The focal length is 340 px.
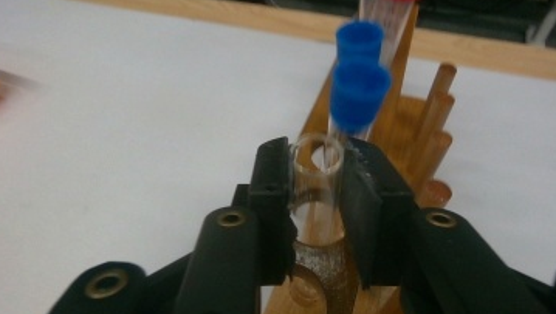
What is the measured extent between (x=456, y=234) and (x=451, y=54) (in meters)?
0.34

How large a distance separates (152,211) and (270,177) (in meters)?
0.16

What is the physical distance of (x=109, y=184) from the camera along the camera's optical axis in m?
0.23

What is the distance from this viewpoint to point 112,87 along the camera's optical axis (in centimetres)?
30.7

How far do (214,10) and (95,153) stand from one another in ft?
0.91

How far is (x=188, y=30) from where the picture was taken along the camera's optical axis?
0.37m

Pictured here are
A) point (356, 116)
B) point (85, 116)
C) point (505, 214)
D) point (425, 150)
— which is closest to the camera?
point (356, 116)

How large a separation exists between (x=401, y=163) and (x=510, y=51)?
0.806 ft

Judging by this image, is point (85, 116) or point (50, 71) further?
point (50, 71)

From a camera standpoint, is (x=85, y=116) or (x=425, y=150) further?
(x=85, y=116)

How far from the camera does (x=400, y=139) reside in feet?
0.74

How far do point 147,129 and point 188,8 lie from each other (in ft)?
0.85

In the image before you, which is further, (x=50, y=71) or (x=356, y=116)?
(x=50, y=71)

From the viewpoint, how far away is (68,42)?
366 mm

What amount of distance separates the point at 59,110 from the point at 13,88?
0.07 metres

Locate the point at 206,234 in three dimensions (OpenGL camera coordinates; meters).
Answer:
(-0.014, -0.015, -0.066)

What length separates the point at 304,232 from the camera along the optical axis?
92 millimetres

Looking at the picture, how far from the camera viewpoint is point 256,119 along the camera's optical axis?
0.879ft

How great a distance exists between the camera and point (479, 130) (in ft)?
0.81

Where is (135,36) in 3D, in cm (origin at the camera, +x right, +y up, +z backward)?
(-15.6, 13.3, -36.7)

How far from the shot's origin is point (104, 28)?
0.38 m

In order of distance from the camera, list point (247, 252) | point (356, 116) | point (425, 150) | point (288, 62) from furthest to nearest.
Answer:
point (288, 62) > point (425, 150) > point (356, 116) > point (247, 252)

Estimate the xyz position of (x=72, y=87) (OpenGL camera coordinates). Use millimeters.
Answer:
(-190, 64, -311)
